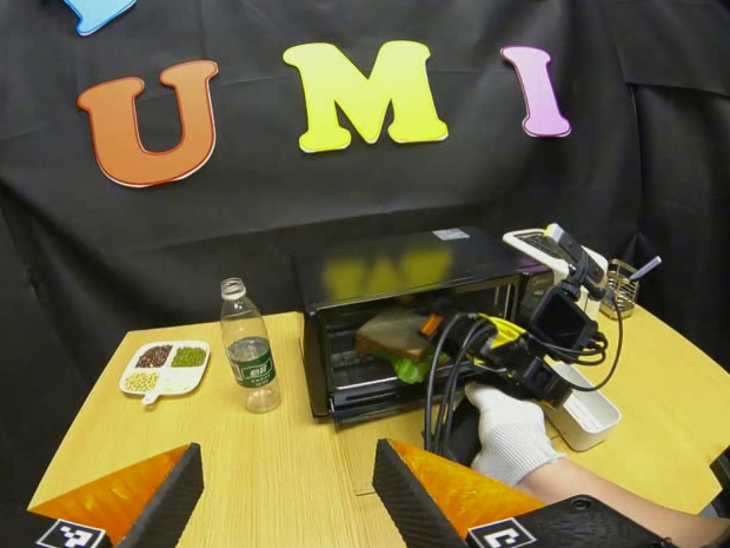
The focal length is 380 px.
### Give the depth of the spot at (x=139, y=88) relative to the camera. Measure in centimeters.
About 57.9 centimeters from the camera.

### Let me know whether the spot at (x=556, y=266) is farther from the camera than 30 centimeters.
yes

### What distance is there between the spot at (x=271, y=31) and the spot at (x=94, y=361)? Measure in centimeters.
I'd say 97.3 centimeters.

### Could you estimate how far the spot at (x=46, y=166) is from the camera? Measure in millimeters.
547 millimeters, roughly.

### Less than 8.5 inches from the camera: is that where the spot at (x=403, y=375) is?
no

